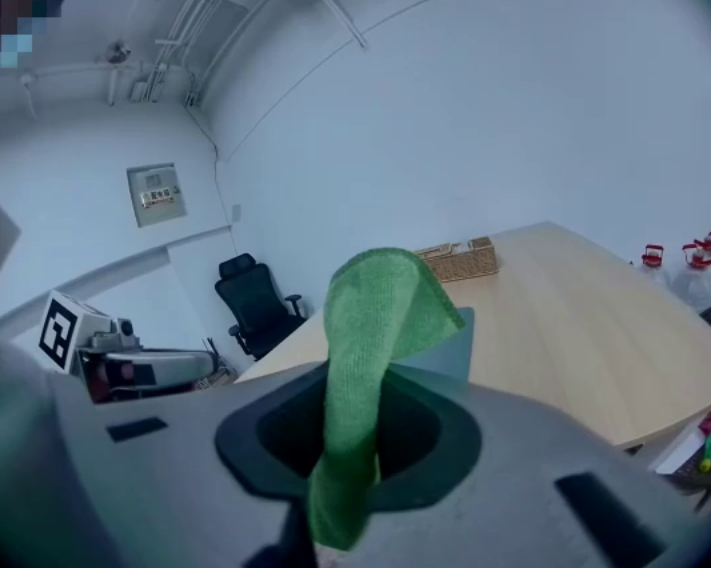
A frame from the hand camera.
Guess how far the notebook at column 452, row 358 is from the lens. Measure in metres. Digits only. 0.329
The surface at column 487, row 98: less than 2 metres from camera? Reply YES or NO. YES
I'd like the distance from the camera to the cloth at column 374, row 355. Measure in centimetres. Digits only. 9.1
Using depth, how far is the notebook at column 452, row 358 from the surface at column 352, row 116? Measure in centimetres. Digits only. 133.6
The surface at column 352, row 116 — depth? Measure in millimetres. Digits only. 982
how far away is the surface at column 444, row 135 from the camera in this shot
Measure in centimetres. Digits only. 82.1
